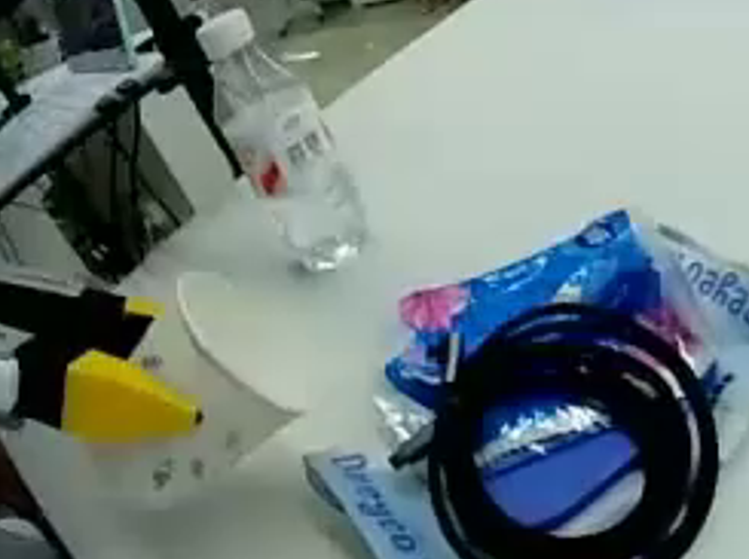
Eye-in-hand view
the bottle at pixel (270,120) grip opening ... 57mm
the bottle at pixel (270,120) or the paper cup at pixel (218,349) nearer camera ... the paper cup
